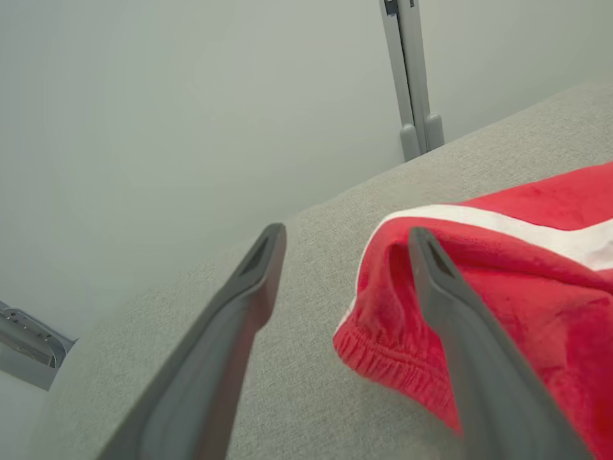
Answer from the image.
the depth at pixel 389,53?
0.609 metres
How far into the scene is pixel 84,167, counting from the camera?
0.599 metres
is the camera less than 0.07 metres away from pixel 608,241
no
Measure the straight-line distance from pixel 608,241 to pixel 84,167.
0.733 metres
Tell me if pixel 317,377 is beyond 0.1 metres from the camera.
yes
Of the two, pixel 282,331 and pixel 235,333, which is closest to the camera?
pixel 235,333
